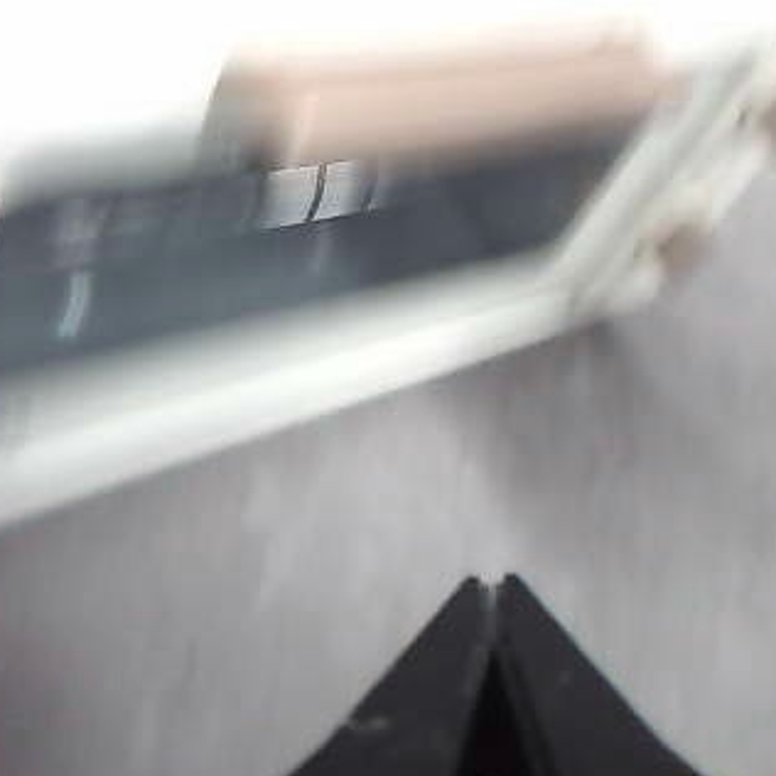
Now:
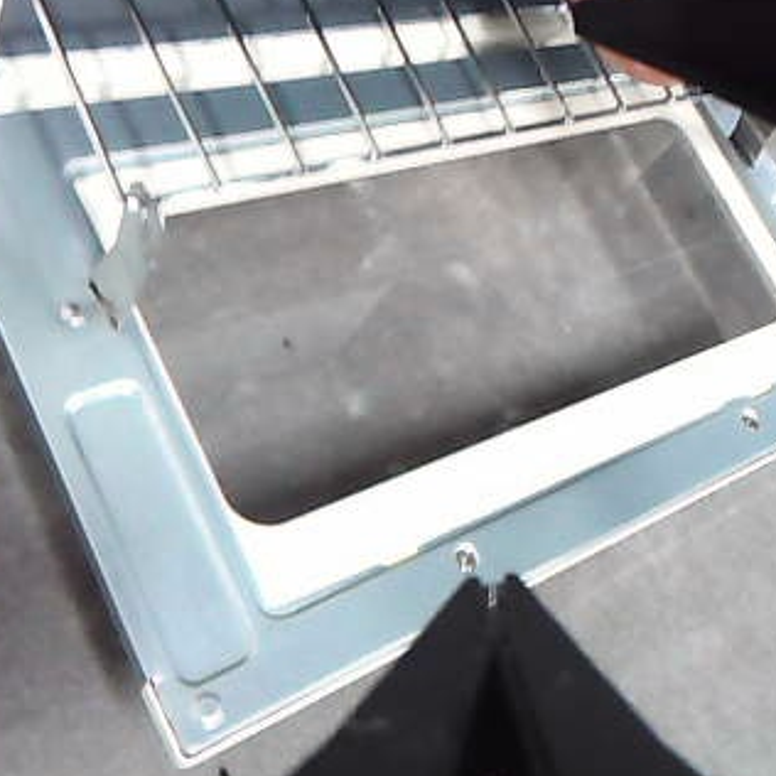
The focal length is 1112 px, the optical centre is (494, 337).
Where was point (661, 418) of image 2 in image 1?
hidden
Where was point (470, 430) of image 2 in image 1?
hidden
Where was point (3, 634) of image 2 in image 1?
out of view
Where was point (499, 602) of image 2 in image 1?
on the gripper
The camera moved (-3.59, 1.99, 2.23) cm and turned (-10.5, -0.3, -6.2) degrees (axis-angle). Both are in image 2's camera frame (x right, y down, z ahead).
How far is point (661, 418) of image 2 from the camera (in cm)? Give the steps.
Same point in image 1: hidden, so can't triangulate
Depth by eye ≈ 34.9 cm
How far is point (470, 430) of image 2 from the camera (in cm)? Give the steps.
Same point in image 1: hidden, so can't triangulate
Depth by eye ≈ 36.1 cm
